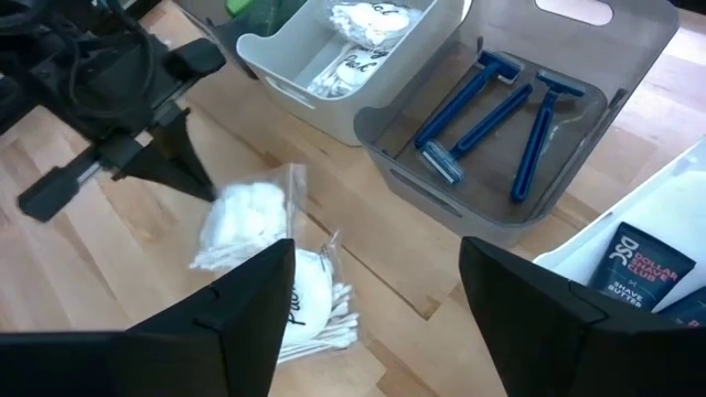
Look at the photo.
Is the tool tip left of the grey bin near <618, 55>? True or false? True
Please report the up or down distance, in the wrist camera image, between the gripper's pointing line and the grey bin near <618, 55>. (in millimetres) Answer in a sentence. In the wrist camera image, the vertical offset of the grey bin near <618, 55> from the gripper's pointing line is 61 millimetres up.
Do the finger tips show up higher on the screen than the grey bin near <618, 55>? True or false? False.
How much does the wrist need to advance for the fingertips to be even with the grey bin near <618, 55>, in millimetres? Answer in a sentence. The approach-axis offset between the TCP and the grey bin near <618, 55> is 199 millimetres.
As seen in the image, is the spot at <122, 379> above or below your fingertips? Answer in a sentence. In the image, the spot at <122, 379> is below the fingertips.
